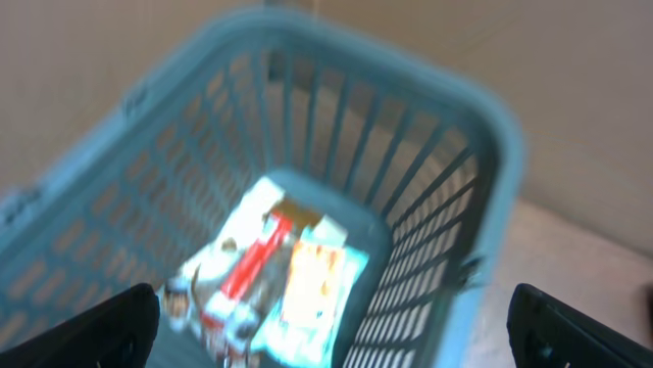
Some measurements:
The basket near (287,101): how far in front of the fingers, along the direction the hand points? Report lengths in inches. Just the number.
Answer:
13.1
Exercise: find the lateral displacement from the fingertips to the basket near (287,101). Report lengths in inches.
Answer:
1.9 to the left
